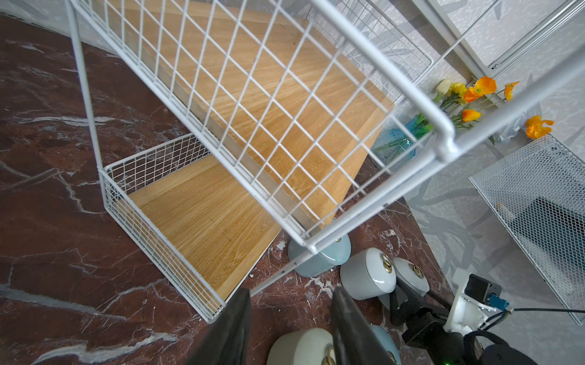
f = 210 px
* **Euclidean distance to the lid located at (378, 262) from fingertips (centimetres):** 32.3
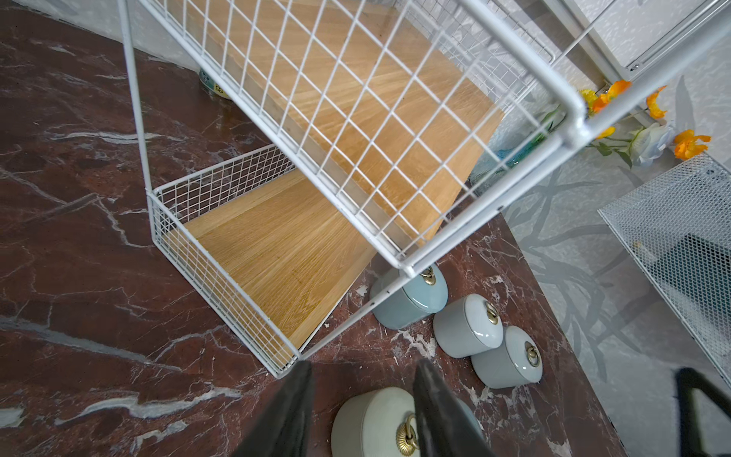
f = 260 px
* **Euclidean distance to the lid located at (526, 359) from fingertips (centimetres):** 38.3
